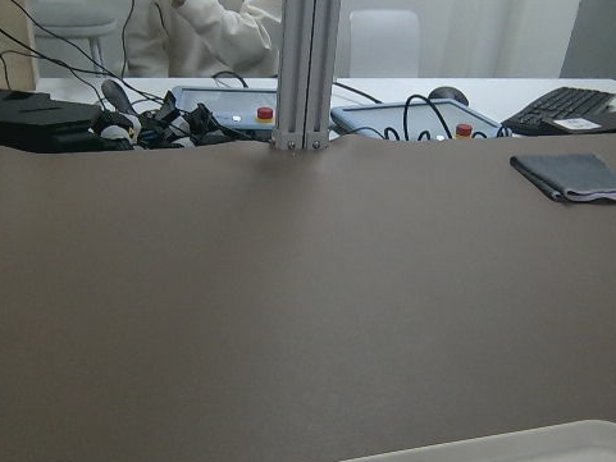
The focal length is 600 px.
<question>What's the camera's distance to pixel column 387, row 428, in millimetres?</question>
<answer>363 mm</answer>
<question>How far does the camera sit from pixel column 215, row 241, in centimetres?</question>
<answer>54.1 cm</answer>
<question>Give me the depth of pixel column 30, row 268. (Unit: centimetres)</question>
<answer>48.5 cm</answer>
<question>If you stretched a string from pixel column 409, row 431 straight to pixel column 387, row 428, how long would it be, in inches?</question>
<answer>0.5 in</answer>
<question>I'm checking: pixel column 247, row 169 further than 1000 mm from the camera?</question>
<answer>No</answer>
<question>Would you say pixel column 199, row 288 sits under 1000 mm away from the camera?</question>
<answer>Yes</answer>
